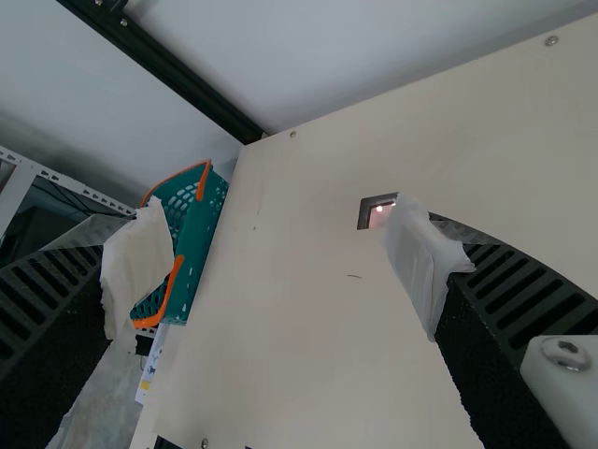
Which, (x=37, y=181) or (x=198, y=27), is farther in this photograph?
(x=37, y=181)

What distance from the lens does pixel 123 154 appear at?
1.153 m

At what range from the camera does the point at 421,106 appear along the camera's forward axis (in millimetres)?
547

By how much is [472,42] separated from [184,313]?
698mm

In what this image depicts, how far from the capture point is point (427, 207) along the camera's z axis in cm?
46.9

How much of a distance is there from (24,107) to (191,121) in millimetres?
525

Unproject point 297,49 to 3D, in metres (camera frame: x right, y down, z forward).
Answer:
(-0.004, -0.305, 0.637)

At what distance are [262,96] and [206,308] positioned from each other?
44.4 centimetres

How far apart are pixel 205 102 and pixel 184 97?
0.138 feet

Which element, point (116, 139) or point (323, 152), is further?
point (116, 139)

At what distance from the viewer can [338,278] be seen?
51.9cm

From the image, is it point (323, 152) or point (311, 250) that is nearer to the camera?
point (311, 250)

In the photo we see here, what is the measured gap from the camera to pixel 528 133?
422 mm

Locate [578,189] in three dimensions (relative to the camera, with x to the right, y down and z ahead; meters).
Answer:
(0.280, -0.035, 0.364)

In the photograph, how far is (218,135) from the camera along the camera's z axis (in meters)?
0.929

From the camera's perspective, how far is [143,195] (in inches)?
57.20

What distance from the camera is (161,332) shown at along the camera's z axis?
116.6cm

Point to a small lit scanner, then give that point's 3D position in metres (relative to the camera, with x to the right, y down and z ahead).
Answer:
[377,214], at (0.110, -0.013, 0.522)
